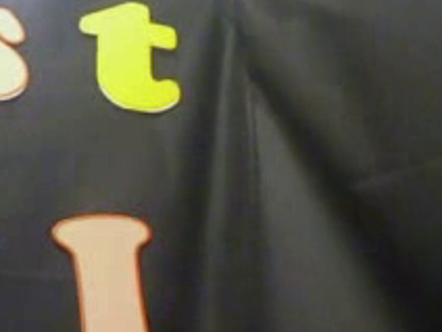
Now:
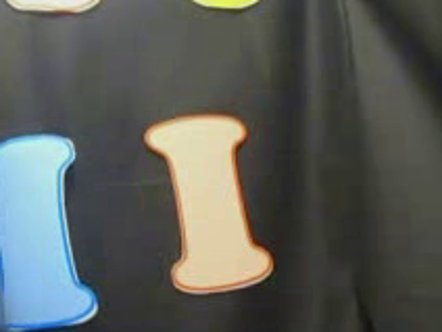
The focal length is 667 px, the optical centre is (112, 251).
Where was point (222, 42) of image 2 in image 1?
[133, 144]
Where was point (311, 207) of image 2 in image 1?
[208, 310]
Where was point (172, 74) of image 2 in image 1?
[83, 170]
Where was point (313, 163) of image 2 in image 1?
[213, 268]
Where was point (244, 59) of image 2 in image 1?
[154, 162]
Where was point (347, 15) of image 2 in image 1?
[256, 125]
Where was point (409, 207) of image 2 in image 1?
[302, 310]
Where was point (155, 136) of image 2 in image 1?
[62, 231]
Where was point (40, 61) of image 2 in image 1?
out of view
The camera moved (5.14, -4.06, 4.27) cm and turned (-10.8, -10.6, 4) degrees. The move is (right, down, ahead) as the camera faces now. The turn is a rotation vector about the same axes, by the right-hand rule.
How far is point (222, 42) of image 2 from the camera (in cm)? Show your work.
In image 1: (133, 144)
Lens distortion: too large to triangulate
Depth by eye: about 112.0 cm
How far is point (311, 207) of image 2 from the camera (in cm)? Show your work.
In image 1: (208, 310)
Lens distortion: too large to triangulate
Depth by eye: about 114.2 cm
